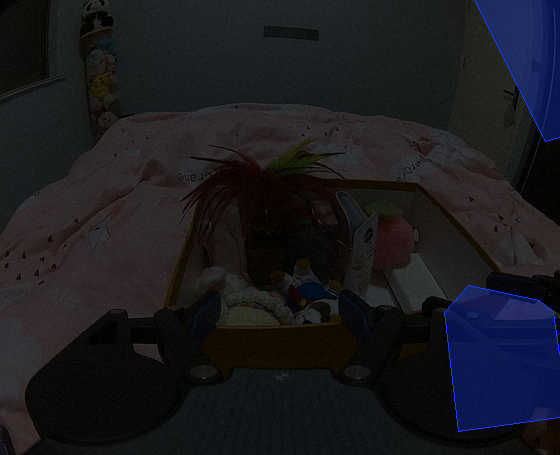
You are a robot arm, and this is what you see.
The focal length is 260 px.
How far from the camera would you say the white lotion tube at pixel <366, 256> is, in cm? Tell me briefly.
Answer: That's 26.3 cm.
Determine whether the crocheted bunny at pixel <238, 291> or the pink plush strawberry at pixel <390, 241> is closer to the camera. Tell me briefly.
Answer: I'd say the crocheted bunny.
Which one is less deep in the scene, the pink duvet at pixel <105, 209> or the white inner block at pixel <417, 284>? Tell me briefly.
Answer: I'd say the white inner block.
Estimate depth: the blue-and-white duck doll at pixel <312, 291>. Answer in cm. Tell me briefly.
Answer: I'd estimate 26.1 cm.
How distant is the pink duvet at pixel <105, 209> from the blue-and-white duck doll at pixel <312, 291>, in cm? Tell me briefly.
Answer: About 41.7 cm apart.
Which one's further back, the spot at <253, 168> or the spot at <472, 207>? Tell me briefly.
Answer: The farther one is the spot at <472, 207>.
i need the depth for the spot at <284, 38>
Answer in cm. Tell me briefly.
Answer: Depth: 159.7 cm.
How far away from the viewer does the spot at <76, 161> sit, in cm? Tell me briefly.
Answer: Around 65.4 cm.
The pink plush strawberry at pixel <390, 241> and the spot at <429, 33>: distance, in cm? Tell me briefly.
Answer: It comes to 250.9 cm.
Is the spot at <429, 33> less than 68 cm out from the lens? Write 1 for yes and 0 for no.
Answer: 0
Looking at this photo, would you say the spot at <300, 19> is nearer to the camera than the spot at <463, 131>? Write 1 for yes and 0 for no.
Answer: 1
